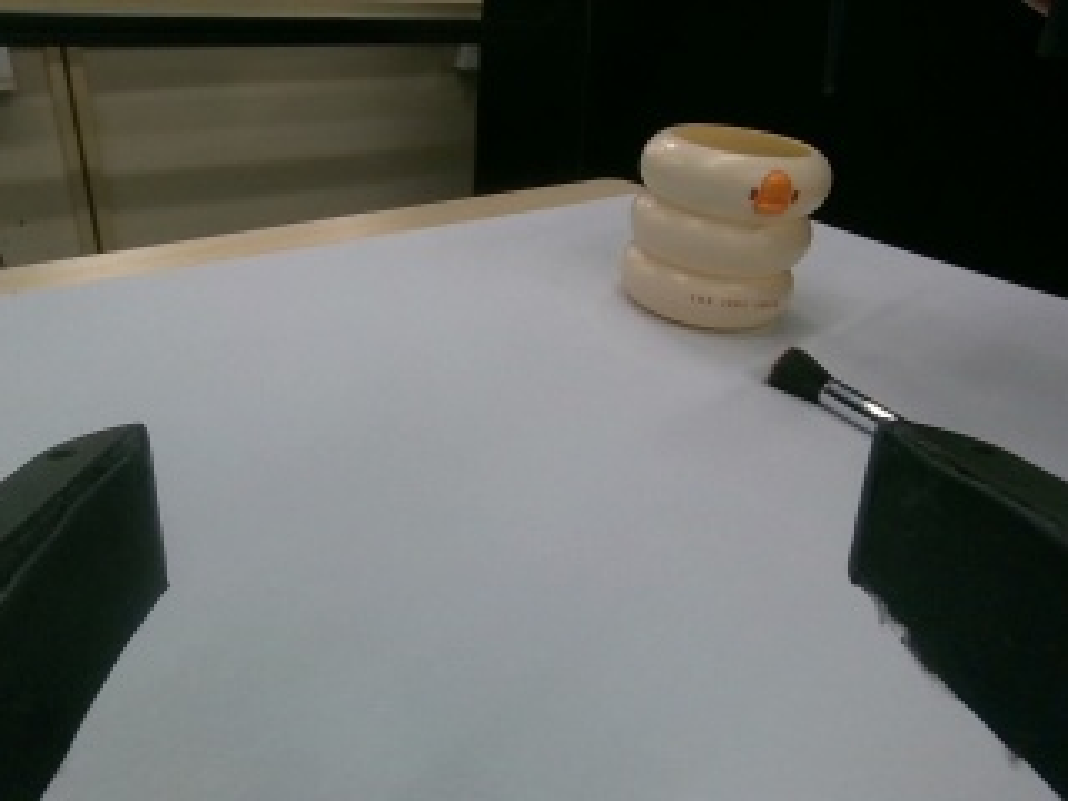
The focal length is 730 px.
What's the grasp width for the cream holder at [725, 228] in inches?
3.8 in
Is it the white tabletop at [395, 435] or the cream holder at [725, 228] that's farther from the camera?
The cream holder
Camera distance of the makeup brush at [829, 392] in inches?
13.8 in
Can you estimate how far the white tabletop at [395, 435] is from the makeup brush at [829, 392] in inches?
8.4 in
